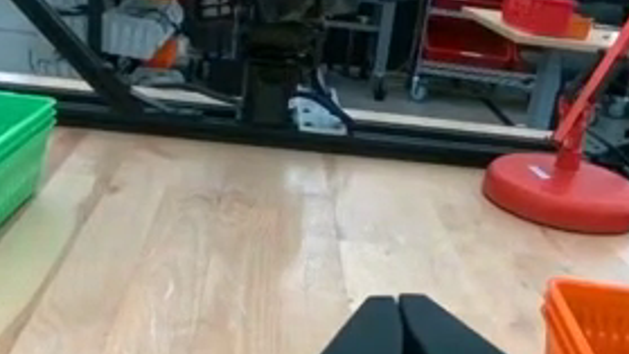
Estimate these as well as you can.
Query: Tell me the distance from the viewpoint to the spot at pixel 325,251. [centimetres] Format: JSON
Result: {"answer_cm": 53.1}
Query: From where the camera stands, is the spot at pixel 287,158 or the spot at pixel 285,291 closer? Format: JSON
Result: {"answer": "spot at pixel 285,291"}
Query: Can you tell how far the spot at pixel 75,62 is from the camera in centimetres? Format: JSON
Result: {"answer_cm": 71.2}
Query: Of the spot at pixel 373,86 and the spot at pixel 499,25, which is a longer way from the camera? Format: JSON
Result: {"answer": "spot at pixel 373,86"}
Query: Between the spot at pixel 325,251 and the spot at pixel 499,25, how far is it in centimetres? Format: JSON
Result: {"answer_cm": 219.8}
